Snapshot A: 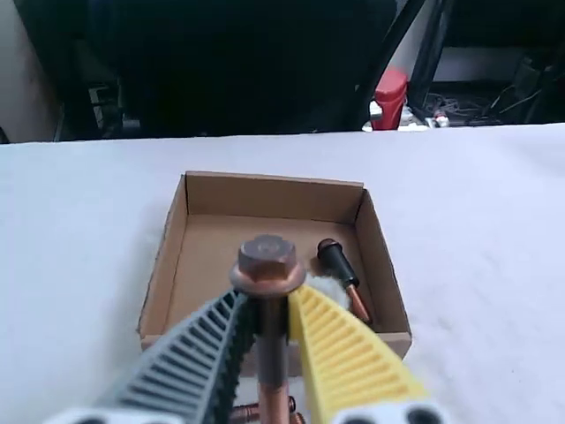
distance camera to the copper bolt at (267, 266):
11.1 cm
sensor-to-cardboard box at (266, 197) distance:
35.2 cm
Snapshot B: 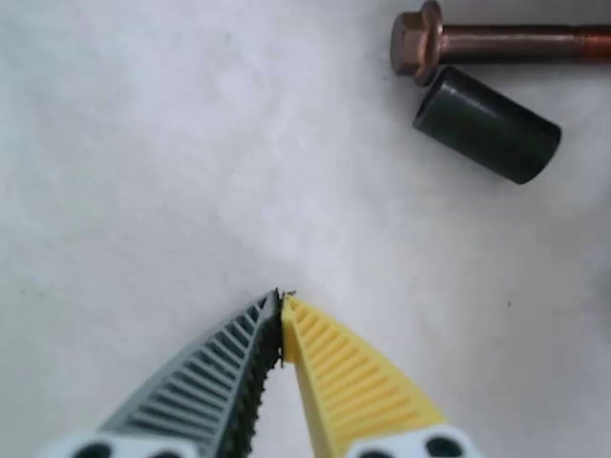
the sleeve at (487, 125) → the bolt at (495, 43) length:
2.3 cm
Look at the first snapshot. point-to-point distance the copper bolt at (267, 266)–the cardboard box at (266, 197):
24.3 cm
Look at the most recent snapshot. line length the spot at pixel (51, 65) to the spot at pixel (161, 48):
3.4 cm
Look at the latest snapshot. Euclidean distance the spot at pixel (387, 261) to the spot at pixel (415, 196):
2.1 cm
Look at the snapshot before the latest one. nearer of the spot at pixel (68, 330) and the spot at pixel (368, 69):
the spot at pixel (68, 330)
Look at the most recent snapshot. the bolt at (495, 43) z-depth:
11.6 cm
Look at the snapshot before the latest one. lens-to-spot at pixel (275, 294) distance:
11.2 cm
